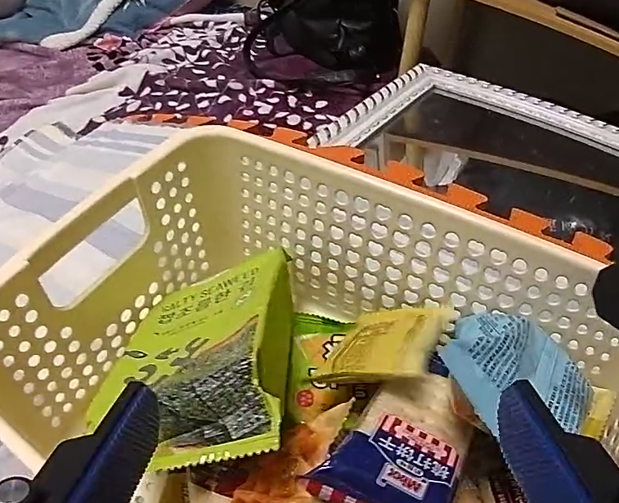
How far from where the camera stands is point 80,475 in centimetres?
7.5

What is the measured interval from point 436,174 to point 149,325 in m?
0.306

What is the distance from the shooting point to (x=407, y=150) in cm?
48.9

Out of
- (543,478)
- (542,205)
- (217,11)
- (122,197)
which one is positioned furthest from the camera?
(217,11)

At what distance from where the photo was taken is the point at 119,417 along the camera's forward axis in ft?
0.303

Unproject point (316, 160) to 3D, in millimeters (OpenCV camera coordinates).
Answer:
(3, -46, 252)

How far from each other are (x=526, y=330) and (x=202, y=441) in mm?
132

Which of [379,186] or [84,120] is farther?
[84,120]

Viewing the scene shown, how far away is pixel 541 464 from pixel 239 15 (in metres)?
1.066

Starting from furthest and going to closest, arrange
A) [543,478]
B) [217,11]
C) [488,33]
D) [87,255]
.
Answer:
[217,11]
[488,33]
[87,255]
[543,478]

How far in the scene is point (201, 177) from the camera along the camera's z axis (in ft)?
0.928

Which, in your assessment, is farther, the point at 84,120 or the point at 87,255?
the point at 84,120

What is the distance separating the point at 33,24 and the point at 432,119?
0.958 meters

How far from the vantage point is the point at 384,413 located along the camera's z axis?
0.613 ft

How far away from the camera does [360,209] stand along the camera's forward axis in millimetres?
251

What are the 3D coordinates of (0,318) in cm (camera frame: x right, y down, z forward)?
(-13.5, 2.9, 19.0)

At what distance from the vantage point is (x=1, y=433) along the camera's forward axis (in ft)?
0.450

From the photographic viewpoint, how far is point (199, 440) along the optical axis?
16.7 centimetres

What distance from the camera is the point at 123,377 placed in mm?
208

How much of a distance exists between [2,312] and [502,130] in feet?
1.701

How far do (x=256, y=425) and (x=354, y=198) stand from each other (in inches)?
5.03

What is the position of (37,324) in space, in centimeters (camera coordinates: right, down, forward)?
(-12.7, 3.3, 20.9)

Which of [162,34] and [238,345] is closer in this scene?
[238,345]
